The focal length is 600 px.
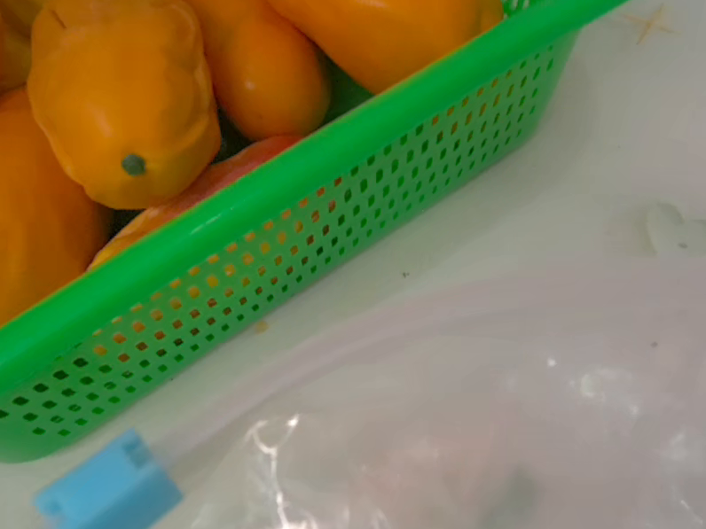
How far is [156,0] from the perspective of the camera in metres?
0.222

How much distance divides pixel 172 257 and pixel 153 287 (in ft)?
0.033

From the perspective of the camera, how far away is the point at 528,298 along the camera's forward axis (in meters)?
0.264

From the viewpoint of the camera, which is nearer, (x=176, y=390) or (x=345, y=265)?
(x=176, y=390)

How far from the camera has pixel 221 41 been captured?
26.8 cm

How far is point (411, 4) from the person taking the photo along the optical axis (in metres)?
0.243

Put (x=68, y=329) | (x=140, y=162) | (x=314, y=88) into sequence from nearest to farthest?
(x=68, y=329) < (x=140, y=162) < (x=314, y=88)

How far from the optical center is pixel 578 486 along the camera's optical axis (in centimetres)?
21.5

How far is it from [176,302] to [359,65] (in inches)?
4.51

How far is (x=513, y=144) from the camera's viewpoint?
297mm

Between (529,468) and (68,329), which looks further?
(529,468)

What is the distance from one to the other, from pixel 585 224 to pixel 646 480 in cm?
11.6

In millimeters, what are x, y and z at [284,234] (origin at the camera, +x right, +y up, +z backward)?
(-24, 8, -225)

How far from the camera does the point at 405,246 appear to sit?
0.938 feet

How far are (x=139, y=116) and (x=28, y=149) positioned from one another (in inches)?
2.88

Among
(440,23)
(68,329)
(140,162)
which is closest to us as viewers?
(68,329)

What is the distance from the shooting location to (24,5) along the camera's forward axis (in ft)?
0.988

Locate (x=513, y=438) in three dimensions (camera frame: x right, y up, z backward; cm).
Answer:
(6.5, -6.6, -22.8)

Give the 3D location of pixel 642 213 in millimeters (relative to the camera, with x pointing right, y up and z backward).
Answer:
(138, 21, -282)

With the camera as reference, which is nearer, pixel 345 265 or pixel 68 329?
pixel 68 329

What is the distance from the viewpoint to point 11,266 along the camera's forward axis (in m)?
0.223

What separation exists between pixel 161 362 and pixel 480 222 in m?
0.156

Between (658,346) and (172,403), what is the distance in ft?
0.683
